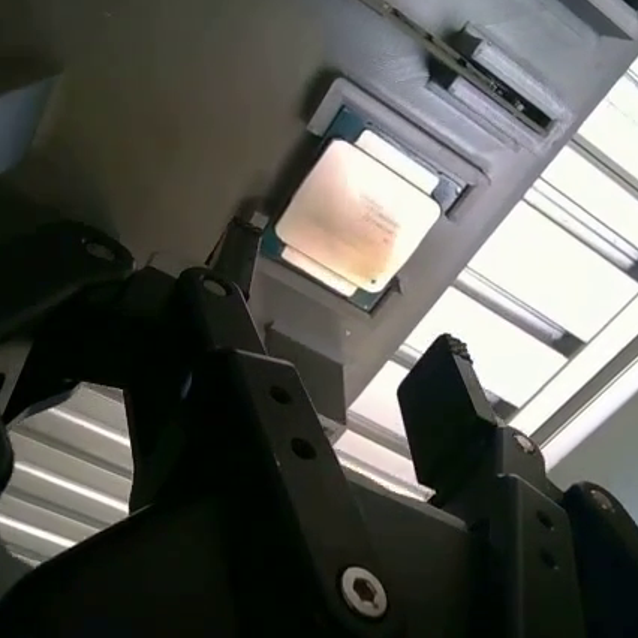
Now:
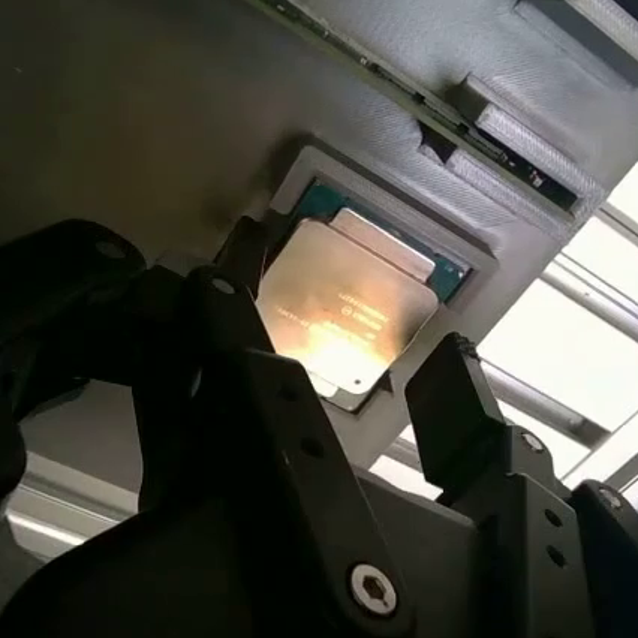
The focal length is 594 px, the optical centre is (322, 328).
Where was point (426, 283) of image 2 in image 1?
[430, 196]
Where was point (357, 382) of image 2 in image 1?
[373, 282]
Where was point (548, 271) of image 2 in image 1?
[531, 196]
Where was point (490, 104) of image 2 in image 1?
[483, 41]
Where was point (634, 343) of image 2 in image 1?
[605, 262]
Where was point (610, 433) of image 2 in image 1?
[585, 343]
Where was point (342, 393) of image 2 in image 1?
[360, 292]
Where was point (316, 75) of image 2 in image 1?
[346, 22]
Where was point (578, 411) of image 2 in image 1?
[559, 326]
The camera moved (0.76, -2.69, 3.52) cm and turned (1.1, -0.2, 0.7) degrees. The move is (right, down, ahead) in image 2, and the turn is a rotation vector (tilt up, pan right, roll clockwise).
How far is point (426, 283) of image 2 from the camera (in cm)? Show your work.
In image 1: (430, 196)
Lens distortion: small
Corrected for the turn = (430, 196) rotated by (-1.1, 0.2, -0.7) degrees = (430, 207)
Parallax in y = 207 - 283 = -76 px
Pixels from centre = 207 - 328 = -121 px
Depth = (focal length * move down - pixels from centre * move ahead) / parallax = (594 * (-2.69) - (-121) * 3.52) / (-76) = (-1597.86 - (-425.92)) / (-76) = -1171.94 / (-76) = 15.4 cm
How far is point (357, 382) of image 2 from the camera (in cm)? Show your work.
In image 1: (373, 282)
Lens distortion: small
Corrected for the turn = (373, 282) rotated by (-1.1, 0.2, -0.7) degrees = (375, 293)
Parallax in y = 293 - 382 = -89 px
Pixels from centre = 293 - 328 = -35 px
Depth = (focal length * move down - pixels from centre * move ahead) / parallax = (594 * (-2.69) - (-35) * 3.52) / (-89) = (-1597.86 - (-123.2)) / (-89) = -1474.66 / (-89) = 16.6 cm
